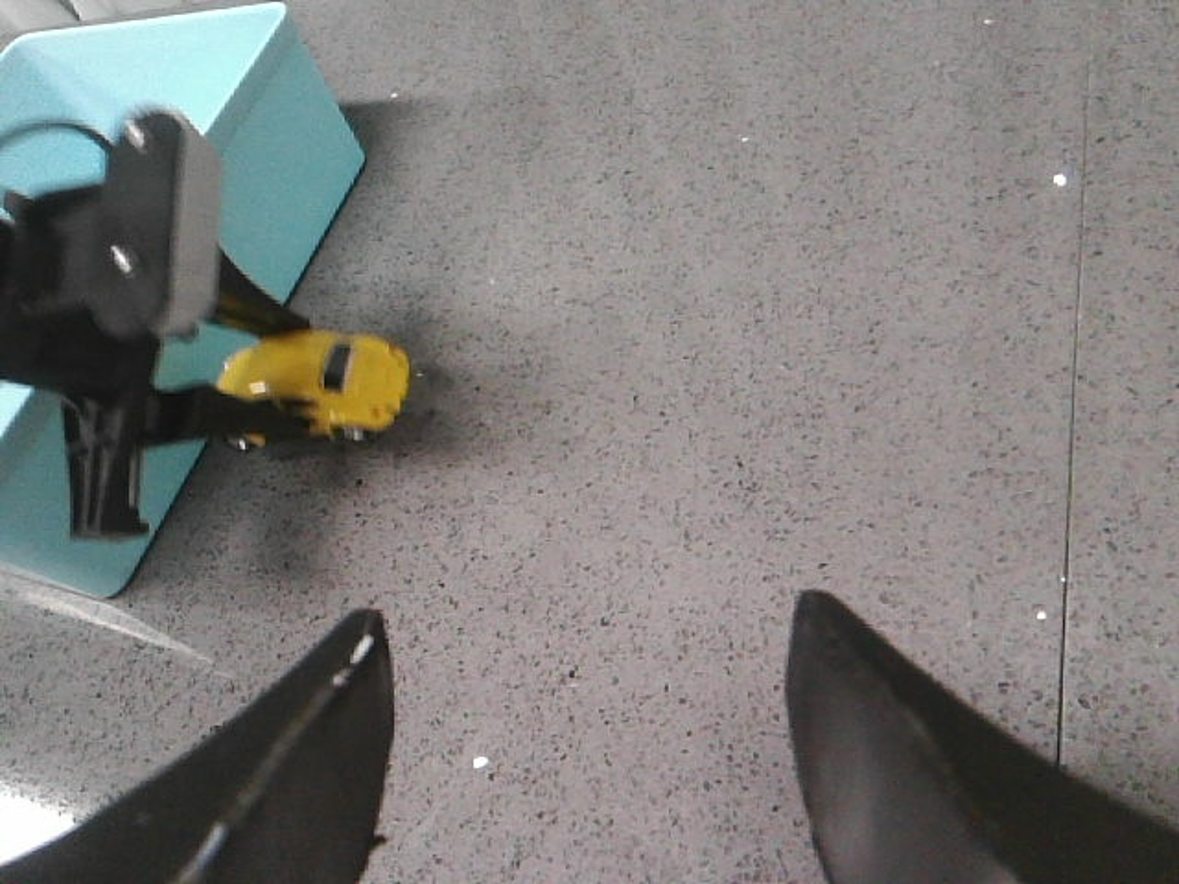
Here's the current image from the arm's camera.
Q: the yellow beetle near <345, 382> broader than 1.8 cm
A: Yes
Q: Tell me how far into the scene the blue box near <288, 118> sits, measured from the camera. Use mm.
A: 496 mm
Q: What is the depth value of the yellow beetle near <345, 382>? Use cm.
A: 39.6 cm
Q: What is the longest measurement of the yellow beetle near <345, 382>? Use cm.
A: 8.2 cm
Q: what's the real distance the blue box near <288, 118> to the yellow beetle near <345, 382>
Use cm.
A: 18.7 cm
